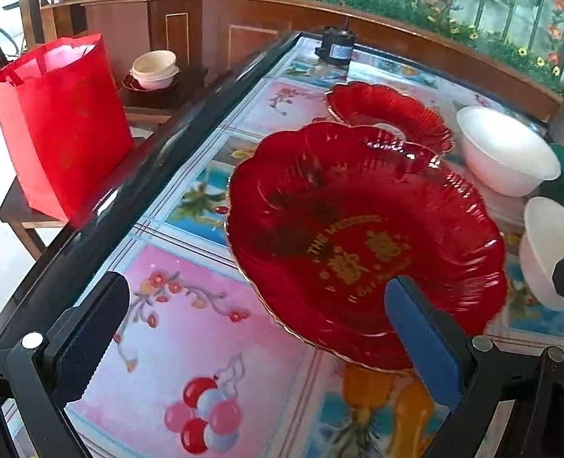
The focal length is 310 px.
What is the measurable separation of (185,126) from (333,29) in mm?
338

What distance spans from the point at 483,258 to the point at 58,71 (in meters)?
0.55

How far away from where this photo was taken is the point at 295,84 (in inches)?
15.48

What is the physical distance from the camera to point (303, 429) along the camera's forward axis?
0.14 metres

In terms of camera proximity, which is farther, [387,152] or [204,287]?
[387,152]

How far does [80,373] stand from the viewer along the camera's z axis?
0.214 feet

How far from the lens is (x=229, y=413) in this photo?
0.14 meters

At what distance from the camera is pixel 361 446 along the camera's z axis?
0.451 feet

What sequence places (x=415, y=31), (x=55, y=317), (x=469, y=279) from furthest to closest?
(x=415, y=31) > (x=469, y=279) > (x=55, y=317)

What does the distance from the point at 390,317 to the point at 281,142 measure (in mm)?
157

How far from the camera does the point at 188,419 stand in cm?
13.7

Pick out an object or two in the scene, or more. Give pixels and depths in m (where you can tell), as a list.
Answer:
- smaller red plate (388, 113): 0.362 m
- red bag (60, 125): 0.377 m
- deep white bowl (505, 150): 0.323 m
- shallower white bowl (555, 252)
- large red scalloped wedding plate (365, 240): 0.230 m

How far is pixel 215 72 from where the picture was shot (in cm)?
131.0

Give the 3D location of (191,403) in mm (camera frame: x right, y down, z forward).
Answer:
(-46, 96, 143)

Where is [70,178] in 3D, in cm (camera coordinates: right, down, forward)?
(-37.1, -8.1, 44.9)

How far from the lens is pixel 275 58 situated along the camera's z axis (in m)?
0.45

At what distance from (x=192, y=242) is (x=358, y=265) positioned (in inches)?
4.63

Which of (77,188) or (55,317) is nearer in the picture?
(55,317)
